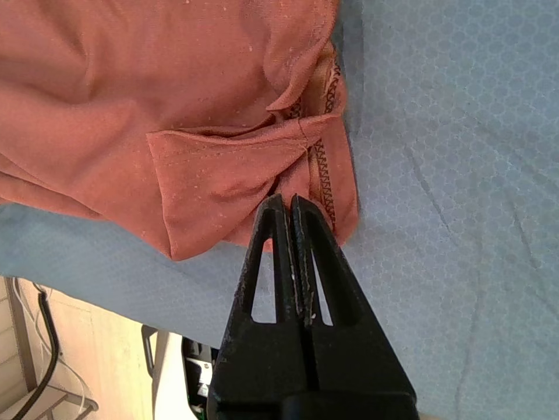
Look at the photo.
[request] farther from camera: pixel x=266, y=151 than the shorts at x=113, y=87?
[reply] no
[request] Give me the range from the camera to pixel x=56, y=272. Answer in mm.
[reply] Roughly 392 mm from the viewpoint.
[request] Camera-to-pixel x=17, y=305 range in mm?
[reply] Its depth is about 1536 mm.
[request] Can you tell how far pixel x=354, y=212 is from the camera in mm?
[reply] That's 239 mm.
